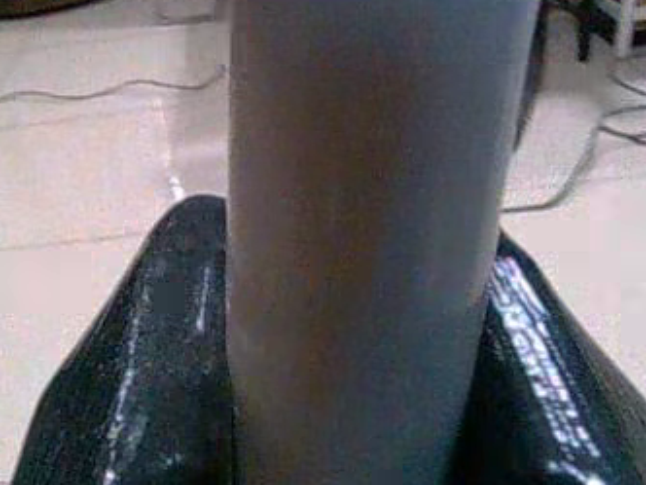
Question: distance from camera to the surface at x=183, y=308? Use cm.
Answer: 6.5 cm

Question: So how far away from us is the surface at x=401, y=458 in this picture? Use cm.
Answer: 6.4 cm

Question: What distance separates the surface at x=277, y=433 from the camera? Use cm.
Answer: 6.3 cm

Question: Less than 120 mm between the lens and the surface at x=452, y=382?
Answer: Yes

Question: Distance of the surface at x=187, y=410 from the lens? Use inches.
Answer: 2.3 in

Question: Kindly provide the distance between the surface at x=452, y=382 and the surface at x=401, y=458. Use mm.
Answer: 7 mm

